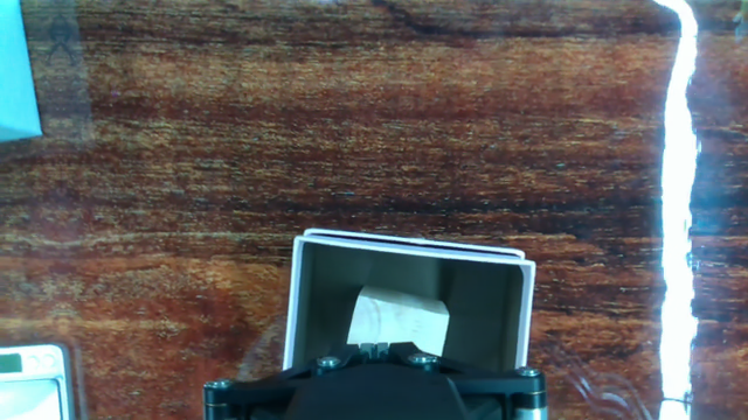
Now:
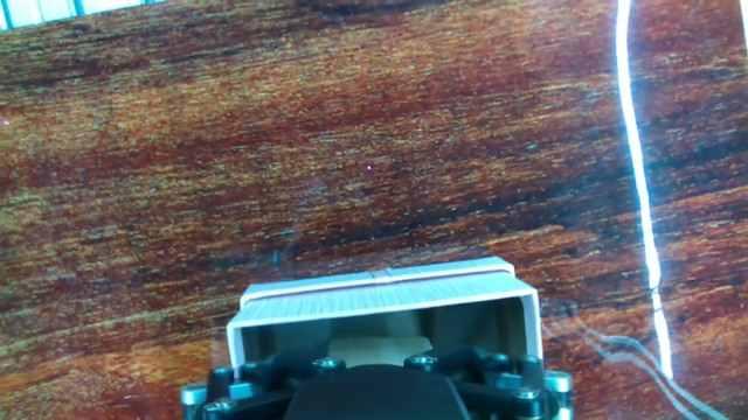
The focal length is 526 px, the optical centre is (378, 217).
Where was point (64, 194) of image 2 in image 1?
[190, 128]
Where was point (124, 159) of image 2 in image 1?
[240, 111]
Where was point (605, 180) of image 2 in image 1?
[619, 205]
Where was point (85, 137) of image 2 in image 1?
[216, 88]
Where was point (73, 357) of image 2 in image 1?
[166, 255]
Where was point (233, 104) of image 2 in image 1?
[330, 85]
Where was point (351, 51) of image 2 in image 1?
[428, 62]
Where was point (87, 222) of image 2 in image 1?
[201, 153]
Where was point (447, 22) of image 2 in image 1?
[509, 53]
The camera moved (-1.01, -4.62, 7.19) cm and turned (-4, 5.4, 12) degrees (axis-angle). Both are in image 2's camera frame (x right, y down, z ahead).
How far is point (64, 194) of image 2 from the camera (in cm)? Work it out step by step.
Match in image 1: (190, 128)
Lens distortion: small
Without the rotation = (190, 128) rotated by (4, -5.4, -12) degrees = (110, 134)
Parallax in y = 134 - 194 = -60 px
Pixels from centre = 134 - 217 = -83 px
Depth = (focal length * move down - pixels from centre * move ahead) / parallax = (526 * (-4.62) - (-83) * 7.19) / (-60) = (-2430.12 - (-596.77)) / (-60) = -1833.35 / (-60) = 30.6 cm
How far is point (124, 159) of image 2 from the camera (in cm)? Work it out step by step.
Match in image 1: (240, 111)
Lens distortion: small
Without the rotation = (240, 111) rotated by (4, -5.4, -12) degrees = (159, 106)
Parallax in y = 106 - 159 = -53 px
Pixels from centre = 106 - 217 = -111 px
Depth = (focal length * move down - pixels from centre * move ahead) / parallax = (526 * (-4.62) - (-111) * 7.19) / (-53) = (-2430.12 - (-798.09)) / (-53) = -1632.03 / (-53) = 30.8 cm
